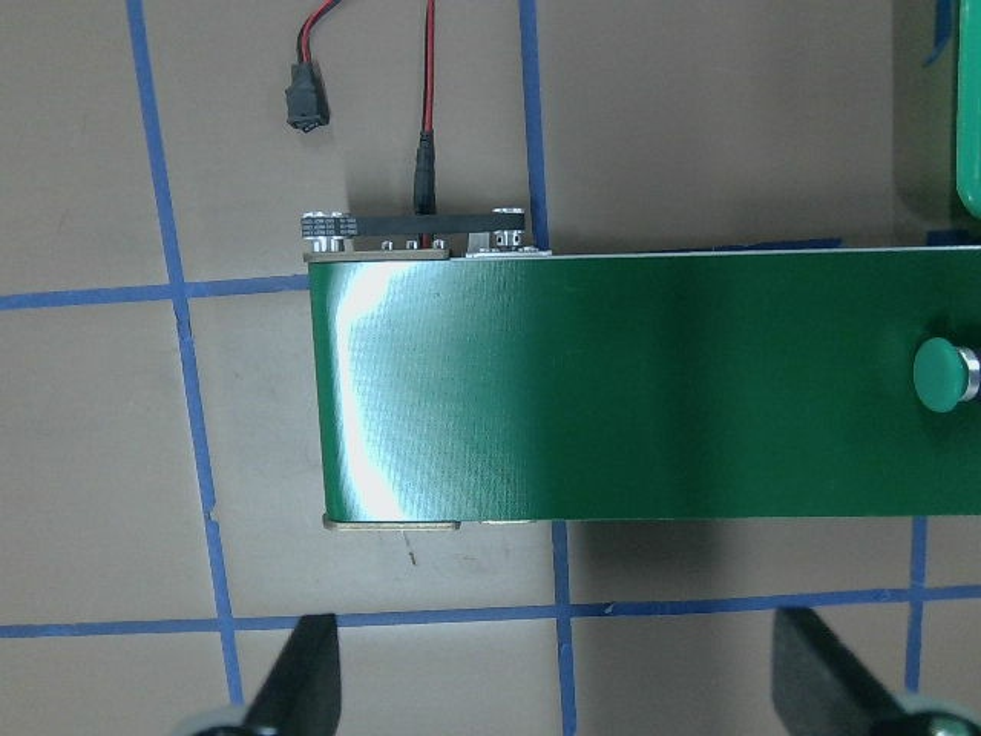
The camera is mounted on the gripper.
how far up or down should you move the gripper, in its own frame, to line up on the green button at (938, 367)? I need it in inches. up 1.4 inches
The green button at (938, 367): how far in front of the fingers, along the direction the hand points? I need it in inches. 8.4 inches
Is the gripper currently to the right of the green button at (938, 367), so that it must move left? no
